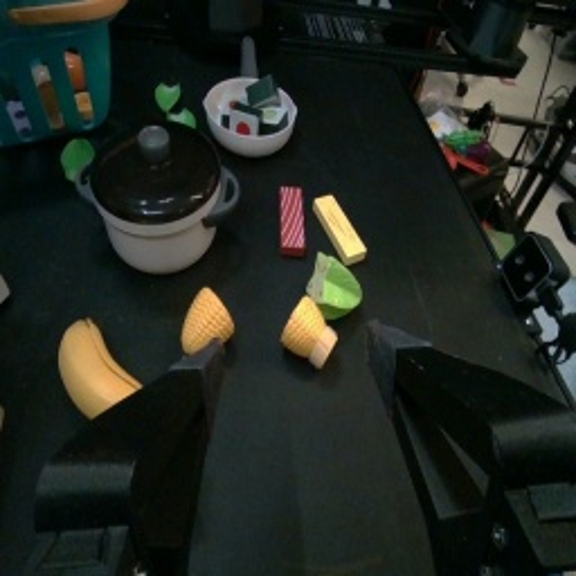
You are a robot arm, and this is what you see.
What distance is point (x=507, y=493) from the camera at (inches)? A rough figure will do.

3 in

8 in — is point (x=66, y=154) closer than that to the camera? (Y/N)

N

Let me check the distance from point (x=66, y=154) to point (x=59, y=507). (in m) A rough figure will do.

0.41 m

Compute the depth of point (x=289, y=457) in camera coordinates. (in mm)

266 mm

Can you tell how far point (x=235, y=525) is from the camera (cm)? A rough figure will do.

24 cm

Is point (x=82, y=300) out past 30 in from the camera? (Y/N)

N

